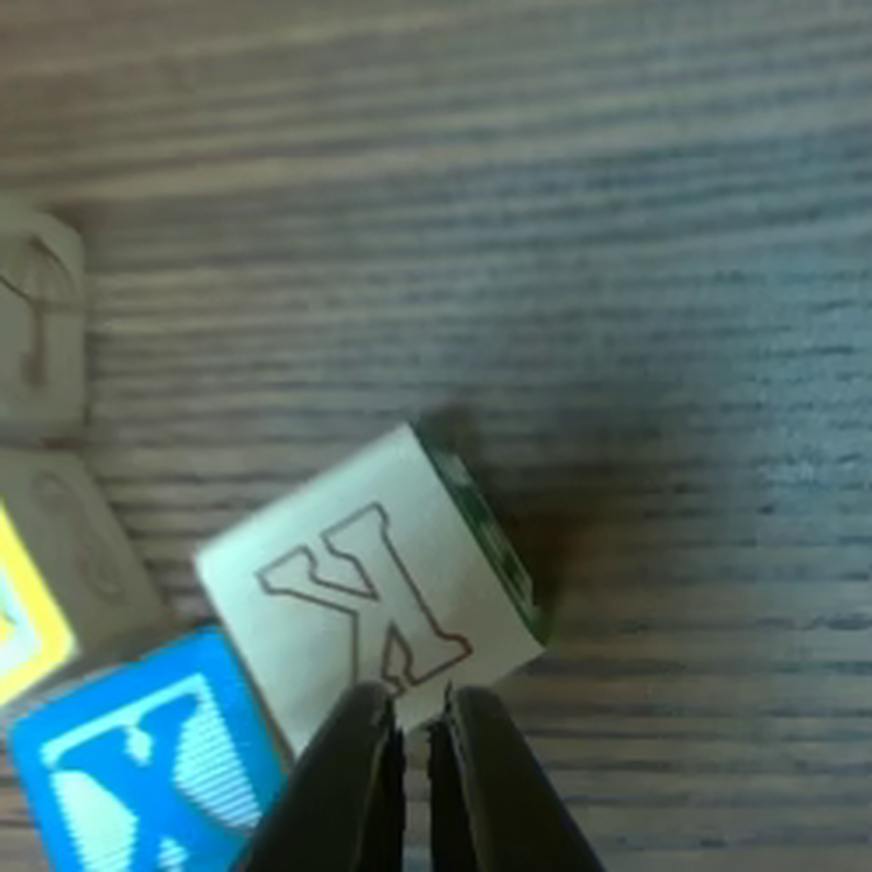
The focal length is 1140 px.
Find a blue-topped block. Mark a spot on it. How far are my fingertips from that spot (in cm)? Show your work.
Where the fingertips would meet: at (407, 752), depth ~ 9.5 cm
Blue-topped block: at (145, 754), depth ~ 12.7 cm
Ahead = object depth - fingertip depth = 12.7 - 9.5 = 3.2 cm
Right of the fingertips ~ -3.0 cm
Down from the fingertips ~ 1.2 cm
Total distance = sqrt(ahead**2 + right**2 + down**2) = sqrt(3.2**2 + (-3.0)**2 + 1.2**2) = 4.5 cm
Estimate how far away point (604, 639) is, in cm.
14.9
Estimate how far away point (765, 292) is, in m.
0.151
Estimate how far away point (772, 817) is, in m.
0.143
